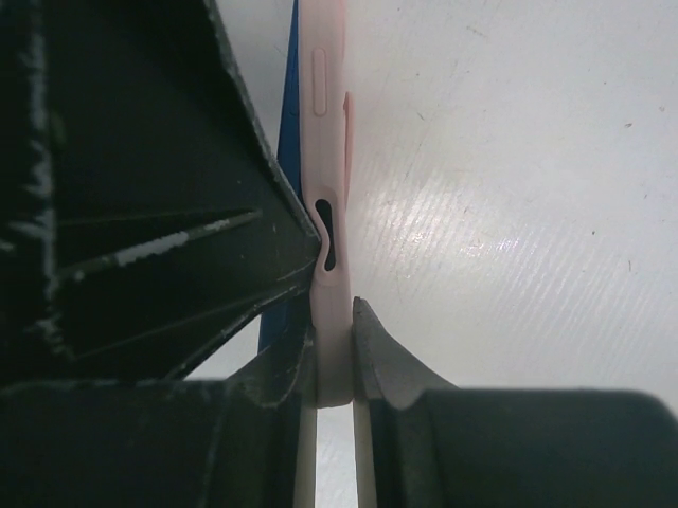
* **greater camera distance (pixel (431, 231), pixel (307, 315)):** pixel (431, 231)
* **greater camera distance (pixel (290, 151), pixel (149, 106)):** pixel (290, 151)
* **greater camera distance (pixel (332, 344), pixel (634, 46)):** pixel (634, 46)
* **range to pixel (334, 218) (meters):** 0.112
